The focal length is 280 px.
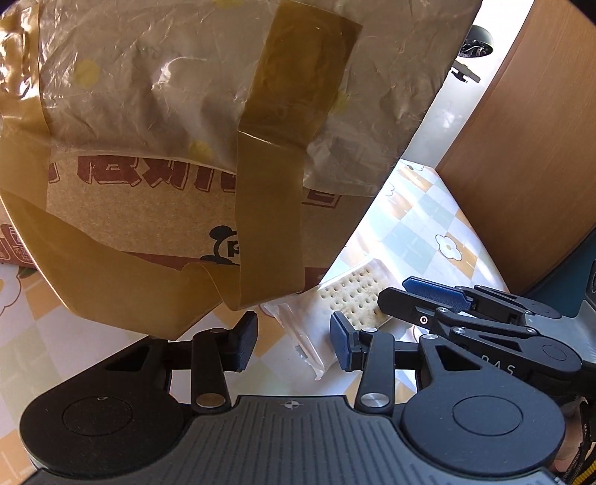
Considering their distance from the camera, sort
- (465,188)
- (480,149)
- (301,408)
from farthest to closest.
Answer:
(465,188) → (480,149) → (301,408)

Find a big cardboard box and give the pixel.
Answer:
[179, 123]

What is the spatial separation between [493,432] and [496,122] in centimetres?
59.4

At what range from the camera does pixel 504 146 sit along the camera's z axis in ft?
1.31

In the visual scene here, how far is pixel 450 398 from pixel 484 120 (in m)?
0.60

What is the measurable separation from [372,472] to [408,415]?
1.9 centimetres

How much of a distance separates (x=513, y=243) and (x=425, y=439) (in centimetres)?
55.9

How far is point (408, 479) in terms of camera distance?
0.04 meters

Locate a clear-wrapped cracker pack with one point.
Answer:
[354,295]

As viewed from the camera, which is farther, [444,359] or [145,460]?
[444,359]

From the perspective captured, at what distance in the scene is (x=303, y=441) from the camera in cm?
4.6

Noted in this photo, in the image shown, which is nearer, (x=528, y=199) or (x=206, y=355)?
(x=206, y=355)

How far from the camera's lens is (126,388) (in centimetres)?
5.6

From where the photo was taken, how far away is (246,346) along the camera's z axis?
111 millimetres

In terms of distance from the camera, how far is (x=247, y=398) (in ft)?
0.20

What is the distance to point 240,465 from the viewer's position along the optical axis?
1.54 inches

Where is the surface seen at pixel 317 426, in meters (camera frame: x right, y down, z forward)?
(0.005, 0.037, 0.051)

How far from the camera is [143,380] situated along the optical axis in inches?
2.42

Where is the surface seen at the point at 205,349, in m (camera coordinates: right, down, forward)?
(-0.030, 0.033, 0.088)

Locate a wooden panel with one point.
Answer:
(529,149)
